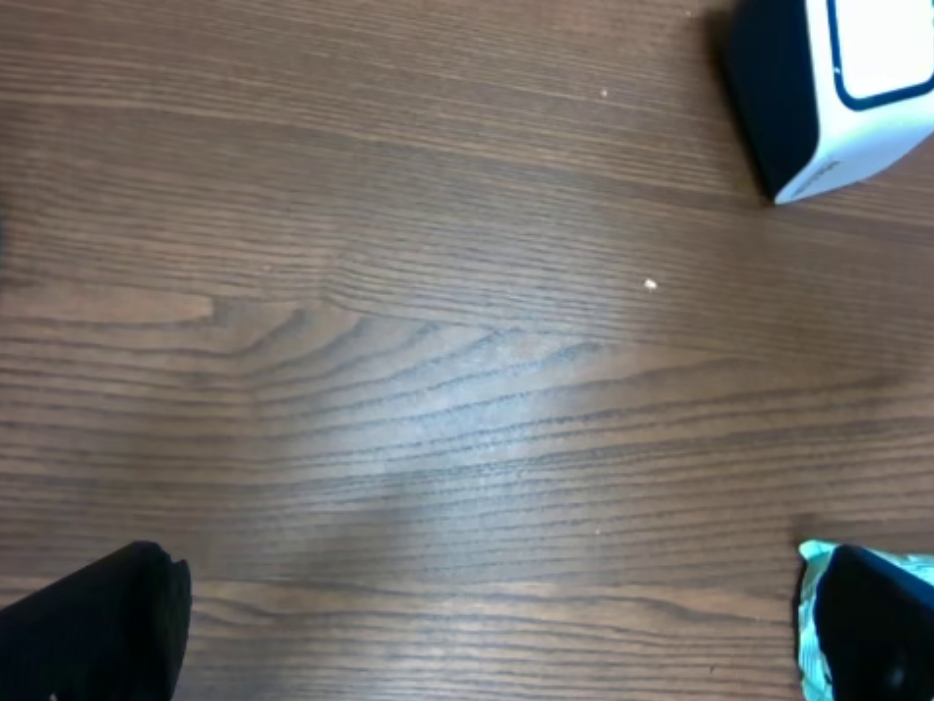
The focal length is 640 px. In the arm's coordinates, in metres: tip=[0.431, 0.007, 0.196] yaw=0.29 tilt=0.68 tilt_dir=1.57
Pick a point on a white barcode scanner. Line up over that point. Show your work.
White barcode scanner: at (834, 61)
Going straight down, the gripper lands at: (374, 513)
Error right in the picture ≈ 0.202 m
Error up in the picture ≈ 0.213 m
Picture right, in the arm's axes = (cos(yaw), sin(yaw)) = (cos(0.29), sin(0.29)) = (0.958, 0.286)
Picture up, in the arm's axes = (-sin(yaw), cos(yaw)) = (-0.286, 0.958)
Move = error right × picture right + error up × picture up = 0.202 × (0.958, 0.286) + 0.213 × (-0.286, 0.958) = (0.133, 0.262) m
Target = tip + move = (0.431, 0.007) + (0.133, 0.262) = (0.564, 0.269) m
Length of the move = √(0.133² + 0.262²) = 0.294 m
Lined up before the move (within 0.02 m)? 0.294 ≥ 0.02, so no
